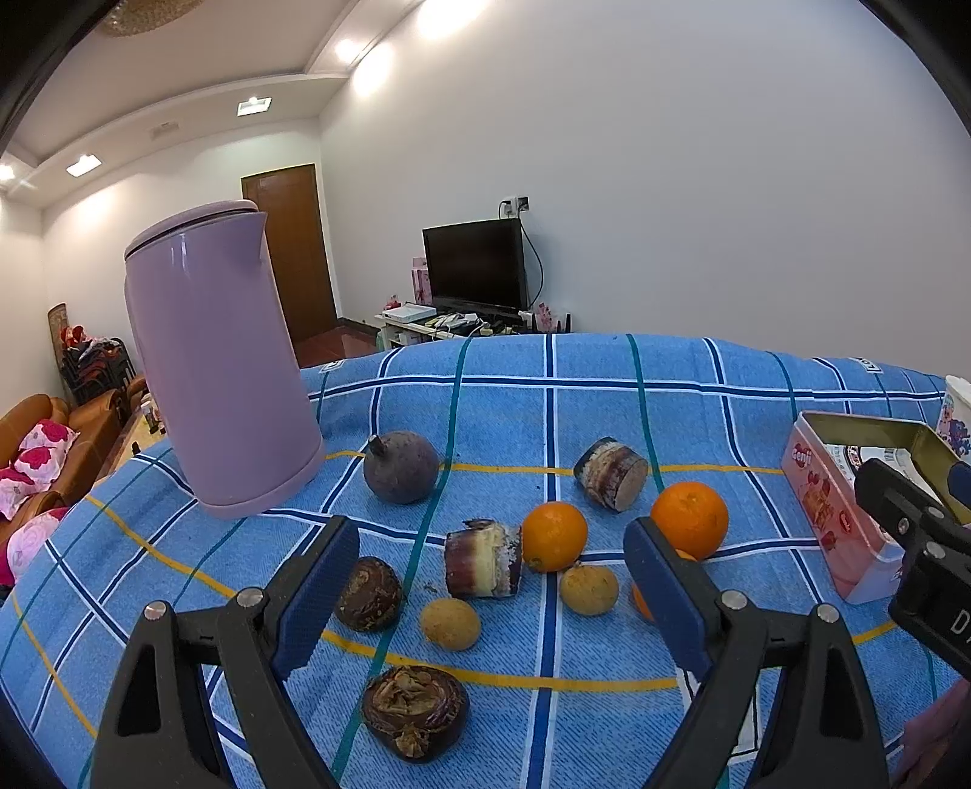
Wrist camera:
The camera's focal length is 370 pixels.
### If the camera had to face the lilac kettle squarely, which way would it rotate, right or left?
left

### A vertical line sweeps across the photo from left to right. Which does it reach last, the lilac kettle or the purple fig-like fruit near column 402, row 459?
the purple fig-like fruit

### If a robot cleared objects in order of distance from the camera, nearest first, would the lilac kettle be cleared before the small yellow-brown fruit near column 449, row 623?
no

